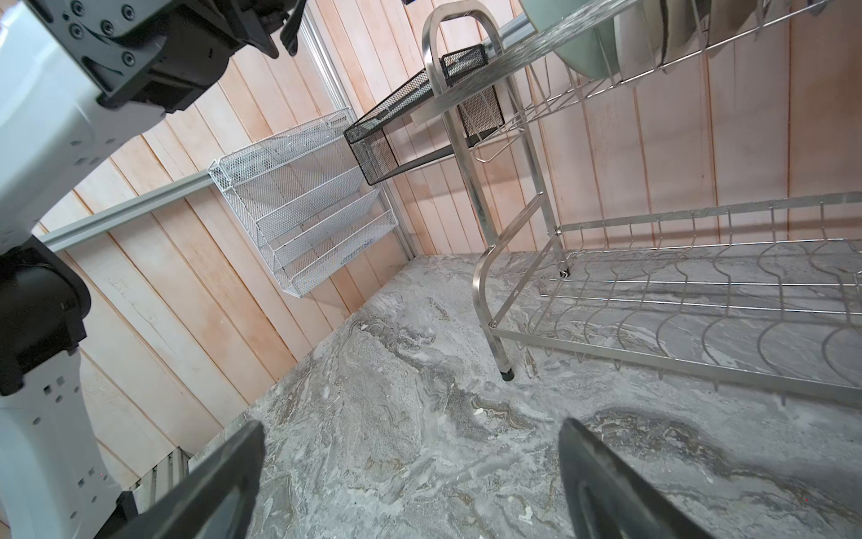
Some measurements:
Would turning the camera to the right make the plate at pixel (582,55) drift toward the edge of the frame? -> no
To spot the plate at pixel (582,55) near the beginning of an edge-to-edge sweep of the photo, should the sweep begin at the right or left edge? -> right
